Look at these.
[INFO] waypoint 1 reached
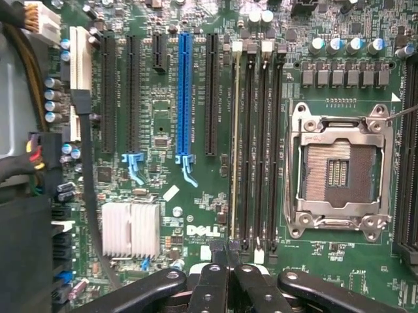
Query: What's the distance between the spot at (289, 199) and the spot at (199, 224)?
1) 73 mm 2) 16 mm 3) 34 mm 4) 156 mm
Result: 1
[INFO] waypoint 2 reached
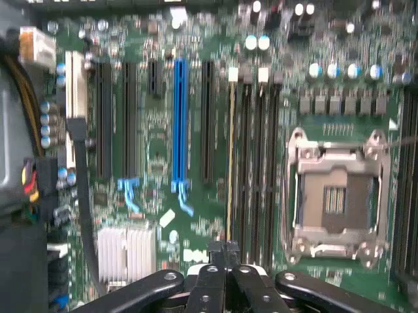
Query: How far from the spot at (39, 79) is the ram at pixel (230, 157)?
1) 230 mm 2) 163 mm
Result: 2
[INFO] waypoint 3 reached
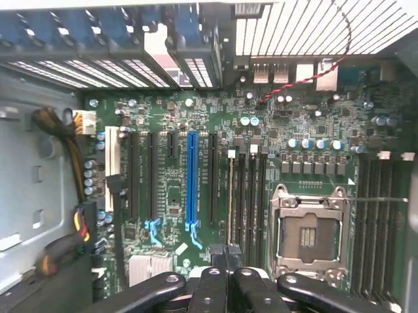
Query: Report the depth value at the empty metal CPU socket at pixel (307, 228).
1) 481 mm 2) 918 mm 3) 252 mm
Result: 3
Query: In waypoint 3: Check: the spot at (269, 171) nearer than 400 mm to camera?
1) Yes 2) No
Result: 1
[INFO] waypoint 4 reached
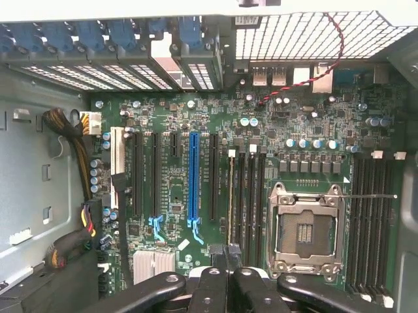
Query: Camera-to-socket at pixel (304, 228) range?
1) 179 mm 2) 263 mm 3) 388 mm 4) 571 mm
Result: 2
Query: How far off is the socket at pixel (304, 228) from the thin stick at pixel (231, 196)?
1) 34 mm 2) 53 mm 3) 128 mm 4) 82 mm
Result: 4
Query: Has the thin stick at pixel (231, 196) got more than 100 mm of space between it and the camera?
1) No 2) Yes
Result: 2
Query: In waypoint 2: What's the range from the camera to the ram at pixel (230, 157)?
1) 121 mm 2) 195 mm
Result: 2
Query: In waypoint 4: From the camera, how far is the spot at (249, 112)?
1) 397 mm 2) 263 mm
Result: 2
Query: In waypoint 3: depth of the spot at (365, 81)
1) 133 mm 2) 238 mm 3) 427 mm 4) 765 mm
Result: 2
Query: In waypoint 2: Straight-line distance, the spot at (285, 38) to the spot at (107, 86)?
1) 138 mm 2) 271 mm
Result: 1
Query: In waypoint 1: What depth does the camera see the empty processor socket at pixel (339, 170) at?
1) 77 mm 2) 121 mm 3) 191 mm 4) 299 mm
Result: 3
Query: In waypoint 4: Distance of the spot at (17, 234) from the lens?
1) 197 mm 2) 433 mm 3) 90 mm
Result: 1
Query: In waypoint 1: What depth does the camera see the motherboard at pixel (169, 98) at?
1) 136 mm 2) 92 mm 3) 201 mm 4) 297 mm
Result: 3
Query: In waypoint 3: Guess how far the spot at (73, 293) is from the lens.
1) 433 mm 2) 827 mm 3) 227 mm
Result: 3
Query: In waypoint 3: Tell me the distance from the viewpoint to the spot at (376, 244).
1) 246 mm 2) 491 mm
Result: 1
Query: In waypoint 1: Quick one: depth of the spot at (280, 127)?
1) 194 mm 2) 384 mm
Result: 1
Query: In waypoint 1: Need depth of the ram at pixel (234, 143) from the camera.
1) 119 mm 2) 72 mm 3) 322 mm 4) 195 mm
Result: 4
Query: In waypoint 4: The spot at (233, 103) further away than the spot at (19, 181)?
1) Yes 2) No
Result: 1
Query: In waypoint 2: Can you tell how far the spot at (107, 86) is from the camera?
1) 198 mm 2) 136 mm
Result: 1
